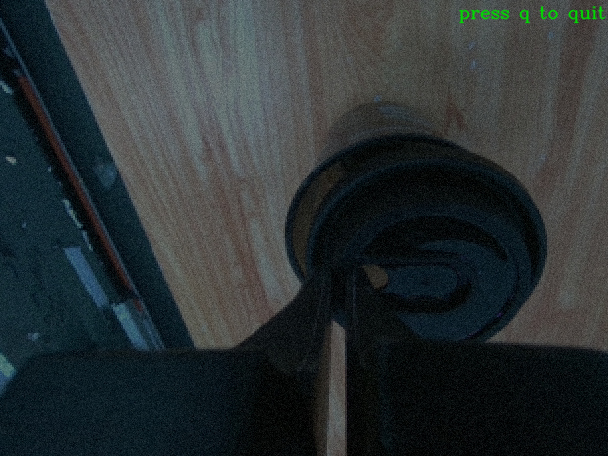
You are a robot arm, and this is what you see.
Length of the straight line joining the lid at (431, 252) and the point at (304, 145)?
12.9 cm.
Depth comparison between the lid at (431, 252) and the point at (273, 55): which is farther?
The point at (273, 55).
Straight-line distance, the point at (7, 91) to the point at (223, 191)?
12.6 cm.
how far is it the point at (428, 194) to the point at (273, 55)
13.2 cm.
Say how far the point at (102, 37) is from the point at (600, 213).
31.3 cm.
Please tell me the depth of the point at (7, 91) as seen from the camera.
23.5 cm.
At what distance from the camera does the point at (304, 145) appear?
24.2 cm.
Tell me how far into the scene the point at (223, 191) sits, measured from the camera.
26.2 cm.
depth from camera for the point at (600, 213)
25.2 cm.
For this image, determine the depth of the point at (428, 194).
12.6 cm.
